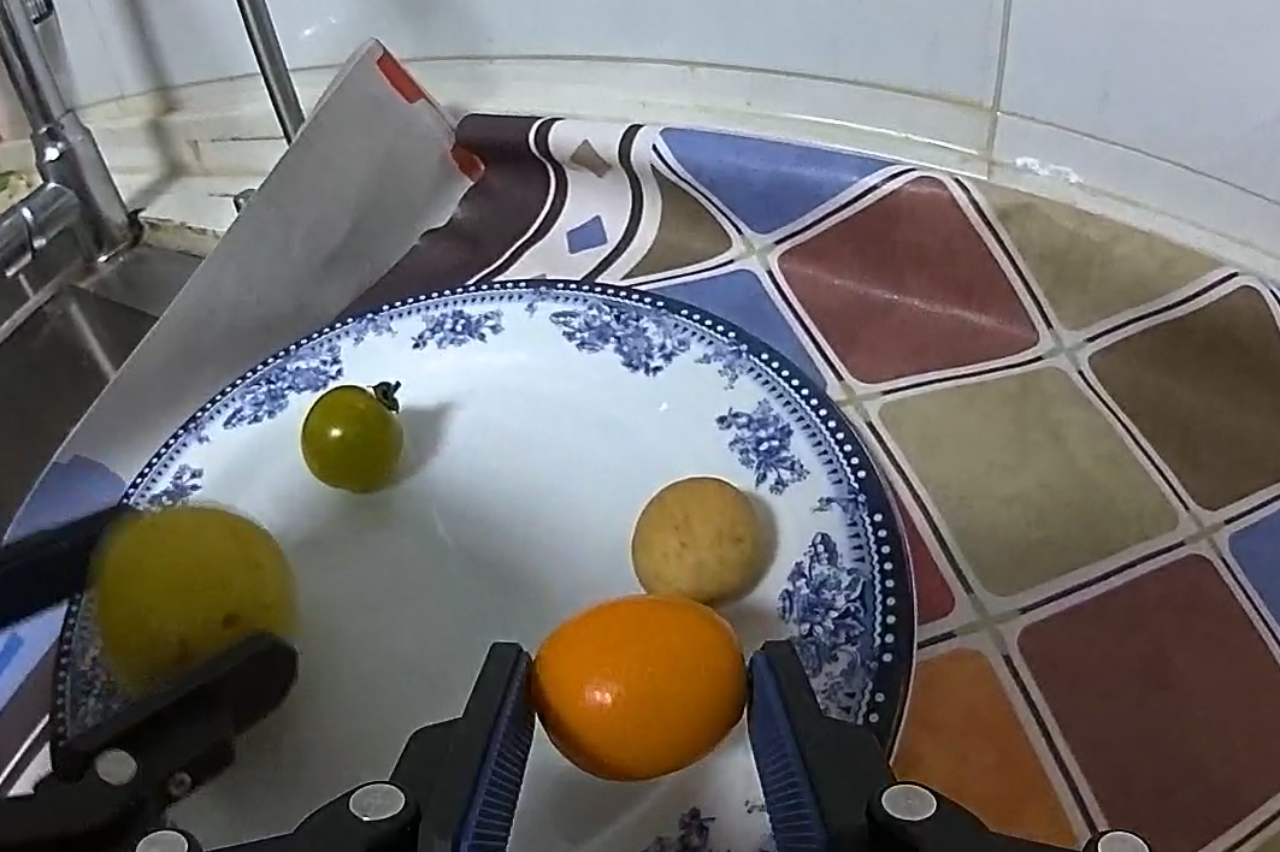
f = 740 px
In a nearest-first ordering of the orange at (x=640, y=685) and the green fruit at (x=352, y=430) by distance from the camera, would placing the green fruit at (x=352, y=430) second be correct or wrong?

Correct.

In 'the green fruit at (x=352, y=430) is ___ the camera than the orange at (x=640, y=685)', which phrase, closer to or farther from, would make the sentence right?

Farther from.

From the camera's view, is the claim 'the large yellow-green fruit at (x=184, y=581) is not left of the orange at (x=640, y=685)' mistaken?

Yes.

